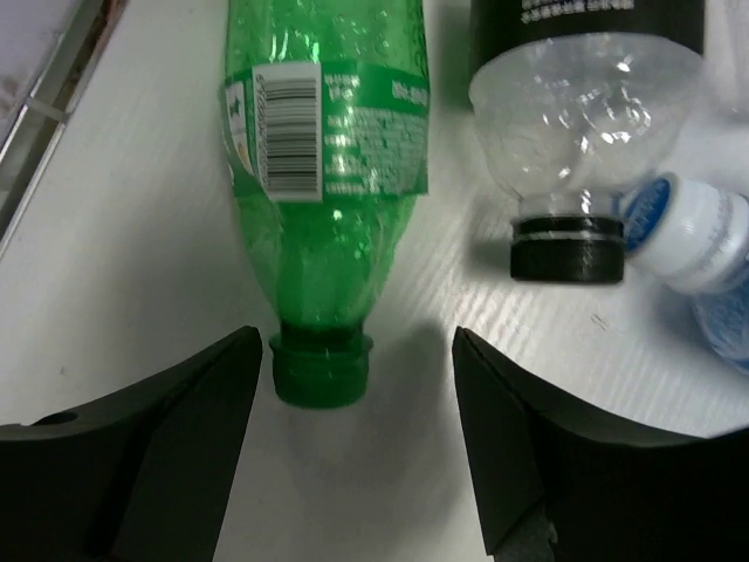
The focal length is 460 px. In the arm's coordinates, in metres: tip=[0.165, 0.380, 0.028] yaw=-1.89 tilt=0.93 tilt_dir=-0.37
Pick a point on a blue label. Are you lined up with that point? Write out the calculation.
Blue label: at (646, 210)
Spot straight below the gripper: (355, 338)
Gap right in the picture ≈ 0.084 m
Gap up in the picture ≈ 0.039 m
Picture right, in the arm's axes = (cos(yaw), sin(yaw)) = (cos(-1.89), sin(-1.89)) = (-0.314, -0.949)
Picture up, in the arm's axes = (-sin(yaw), cos(yaw)) = (0.949, -0.314)
Move = gap right × picture right + gap up × picture up = 0.084 × (-0.314, -0.949) + 0.039 × (0.949, -0.314) = (0.011, -0.092) m
Goal = tip + move = (0.165, 0.380) + (0.011, -0.092) = (0.176, 0.288) m
Length of the move = √(0.011² + (-0.092)²) = 0.093 m
Lined up (within 0.02 m)? 0.093 ≥ 0.02, so no
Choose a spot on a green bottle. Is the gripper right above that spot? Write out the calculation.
Green bottle: at (325, 100)
Spot straight below the gripper: (355, 338)
Gap right in the picture ≈ -0.009 m
Gap up in the picture ≈ 0.057 m
Picture right, in the arm's axes = (cos(yaw), sin(yaw)) = (cos(-1.89), sin(-1.89)) = (-0.314, -0.949)
Picture up, in the arm's axes = (-sin(yaw), cos(yaw)) = (0.949, -0.314)
Move = gap right × picture right + gap up × picture up = -0.009 × (-0.314, -0.949) + 0.057 × (0.949, -0.314) = (0.057, -0.009) m
Goal = tip + move = (0.165, 0.380) + (0.057, -0.009) = (0.222, 0.371) m
Length of the move = √(0.057² + (-0.009)²) = 0.058 m
Lined up (within 0.02 m)? 0.058 ≥ 0.02, so no
